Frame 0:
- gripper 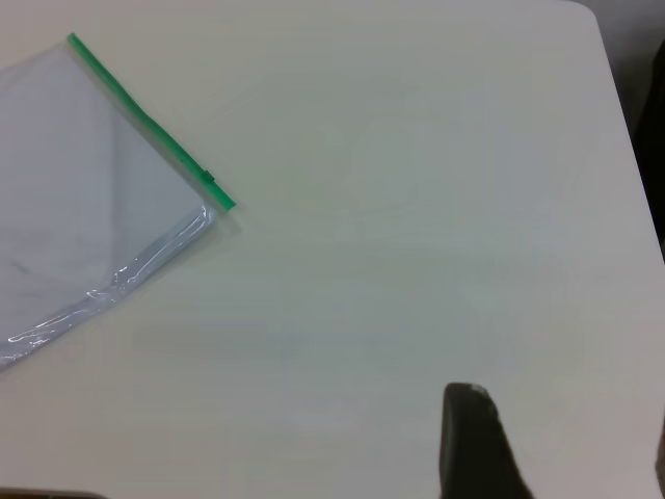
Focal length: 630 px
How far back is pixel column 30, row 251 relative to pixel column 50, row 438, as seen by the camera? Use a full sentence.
Measured from the camera, pixel column 30, row 251 sits behind pixel column 50, row 438 by 0.082 m.
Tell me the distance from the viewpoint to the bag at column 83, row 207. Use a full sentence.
The range from the camera to the bag at column 83, row 207 is 0.582 m.
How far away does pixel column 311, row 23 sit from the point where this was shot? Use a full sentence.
The estimated depth of pixel column 311, row 23 from the camera is 0.707 m.
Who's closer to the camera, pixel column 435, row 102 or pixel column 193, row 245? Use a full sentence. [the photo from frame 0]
Of pixel column 435, row 102 and pixel column 193, row 245, the camera is closer to pixel column 193, row 245.
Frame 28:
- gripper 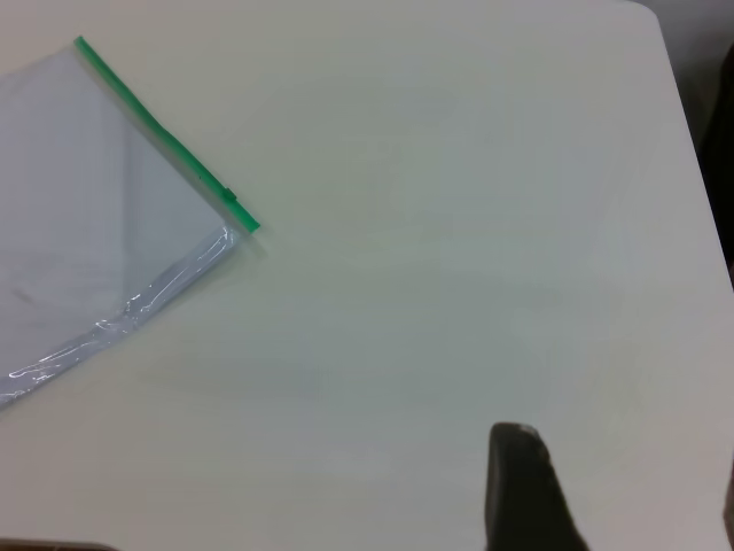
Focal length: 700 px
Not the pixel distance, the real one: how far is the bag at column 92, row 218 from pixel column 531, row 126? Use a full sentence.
A straight line from the bag at column 92, row 218 to pixel column 531, row 126 would be 0.396 m long.
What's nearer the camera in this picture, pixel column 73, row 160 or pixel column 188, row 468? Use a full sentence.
Weighing pixel column 73, row 160 against pixel column 188, row 468 for camera distance, the nearer is pixel column 188, row 468.
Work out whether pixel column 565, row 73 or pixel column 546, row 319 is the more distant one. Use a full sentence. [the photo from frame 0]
Of pixel column 565, row 73 and pixel column 546, row 319, the one sitting further away is pixel column 565, row 73.
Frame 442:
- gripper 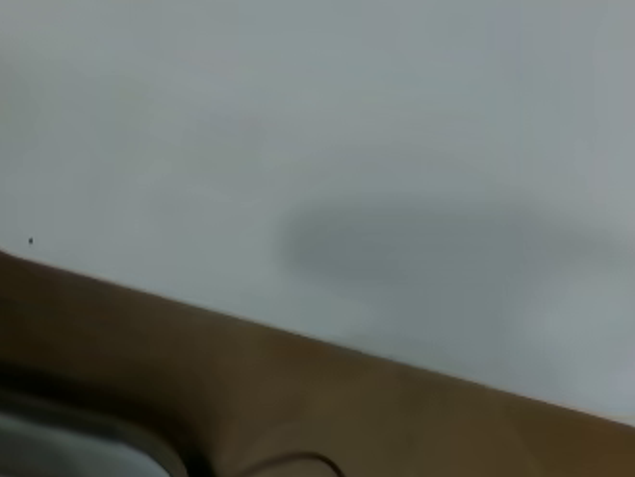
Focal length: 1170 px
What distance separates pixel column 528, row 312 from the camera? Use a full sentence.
In this image, the depth of pixel column 528, row 312 is roughly 0.464 m.
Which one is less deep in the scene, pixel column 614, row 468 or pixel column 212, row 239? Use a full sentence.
Pixel column 614, row 468 and pixel column 212, row 239 differ in depth, and the closer of them is pixel column 212, row 239.
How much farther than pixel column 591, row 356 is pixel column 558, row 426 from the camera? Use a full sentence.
The difference in camera distance, pixel column 558, row 426 minus pixel column 591, row 356, is 0.834 m.
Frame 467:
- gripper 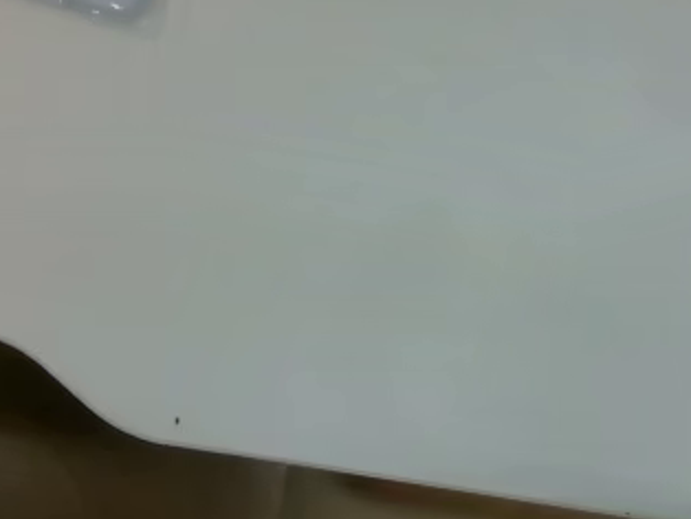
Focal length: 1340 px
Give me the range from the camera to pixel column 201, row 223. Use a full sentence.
Pixel column 201, row 223 is at a depth of 0.438 m.
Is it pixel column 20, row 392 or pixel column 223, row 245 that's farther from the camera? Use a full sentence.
When pixel column 20, row 392 and pixel column 223, row 245 are compared by camera distance, the farther is pixel column 20, row 392.
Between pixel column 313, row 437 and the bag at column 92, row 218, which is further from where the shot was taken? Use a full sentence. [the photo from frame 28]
Of the bag at column 92, row 218 and pixel column 313, row 437, the one sitting further away is the bag at column 92, row 218.
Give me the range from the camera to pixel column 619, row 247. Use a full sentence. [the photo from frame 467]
Looking through the camera, pixel column 619, row 247 is about 0.425 m away.
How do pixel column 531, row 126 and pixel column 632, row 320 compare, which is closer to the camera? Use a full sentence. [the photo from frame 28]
Between pixel column 531, row 126 and pixel column 632, row 320, the one closer to the camera is pixel column 632, row 320.
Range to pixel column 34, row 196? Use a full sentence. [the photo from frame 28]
Judging by eye, pixel column 34, row 196 is 0.598 m from the camera.
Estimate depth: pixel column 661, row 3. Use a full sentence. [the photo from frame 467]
Along the camera's viewing axis, pixel column 661, row 3 is 0.437 m out.
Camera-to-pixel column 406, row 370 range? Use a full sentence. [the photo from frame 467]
Pixel column 406, row 370 has a depth from the camera of 0.424 m.
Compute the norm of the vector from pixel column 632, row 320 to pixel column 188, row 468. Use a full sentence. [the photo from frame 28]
A string stretched from pixel column 632, row 320 to pixel column 188, row 468 would measure 0.347 m.
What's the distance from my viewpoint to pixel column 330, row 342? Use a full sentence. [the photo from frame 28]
In camera coordinates, pixel column 330, row 342 has a depth of 0.532 m.
